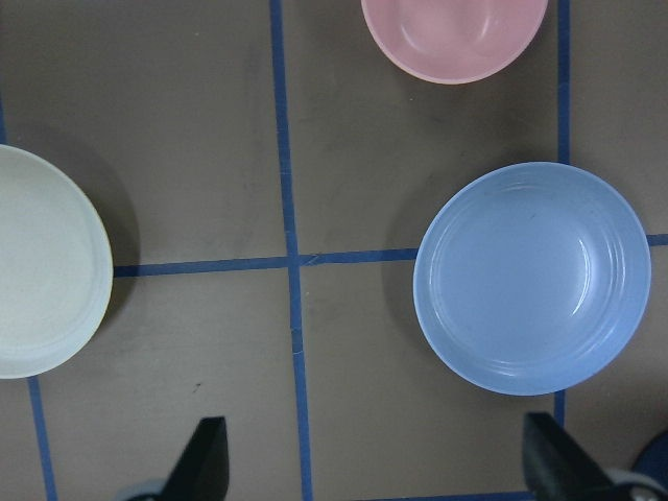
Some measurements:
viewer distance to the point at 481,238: 422 mm
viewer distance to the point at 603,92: 409 mm
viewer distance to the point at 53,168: 390 mm
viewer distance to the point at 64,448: 456 mm
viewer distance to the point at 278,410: 450 mm
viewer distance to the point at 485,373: 432 mm
